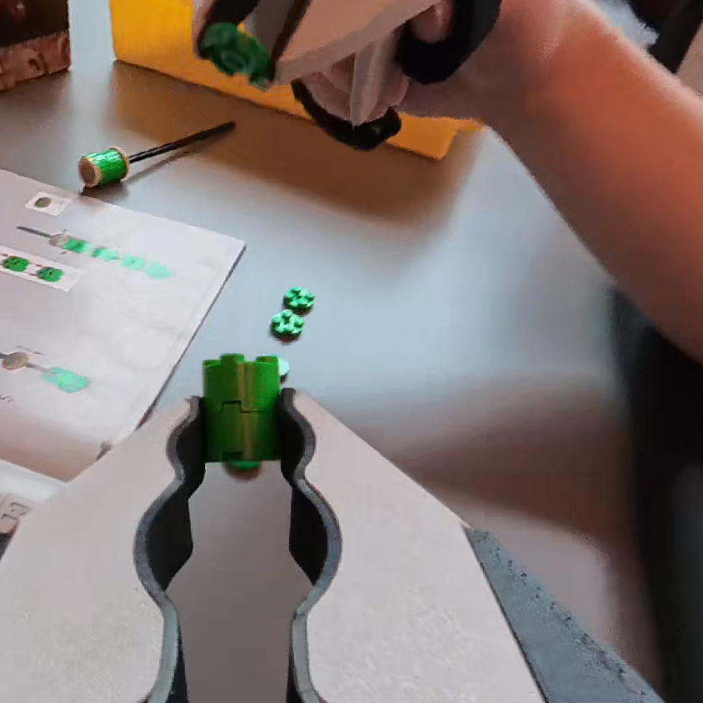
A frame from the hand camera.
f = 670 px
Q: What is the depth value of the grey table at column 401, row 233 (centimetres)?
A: I'd say 44 centimetres.
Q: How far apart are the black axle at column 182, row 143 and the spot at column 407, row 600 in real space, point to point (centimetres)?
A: Best guess: 42 centimetres.
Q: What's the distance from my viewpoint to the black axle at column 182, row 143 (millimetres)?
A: I'd say 449 millimetres.
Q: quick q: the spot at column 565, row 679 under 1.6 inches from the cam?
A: No
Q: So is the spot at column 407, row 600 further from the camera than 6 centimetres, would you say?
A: Yes
